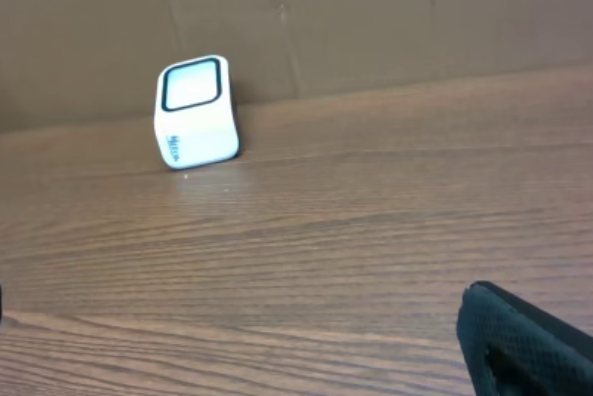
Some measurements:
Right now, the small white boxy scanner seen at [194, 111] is 444 mm from the gripper tips.
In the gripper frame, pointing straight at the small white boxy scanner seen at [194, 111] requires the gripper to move down.
